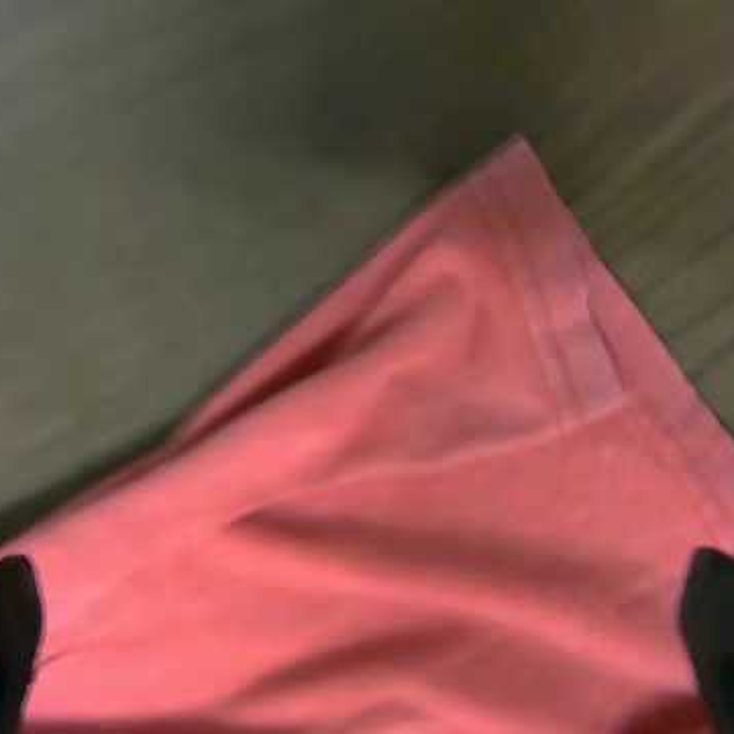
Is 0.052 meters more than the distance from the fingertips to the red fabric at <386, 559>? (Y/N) N
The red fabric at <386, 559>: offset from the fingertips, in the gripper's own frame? right: 0.009 meters, down: 0.064 meters and forward: 0.084 meters
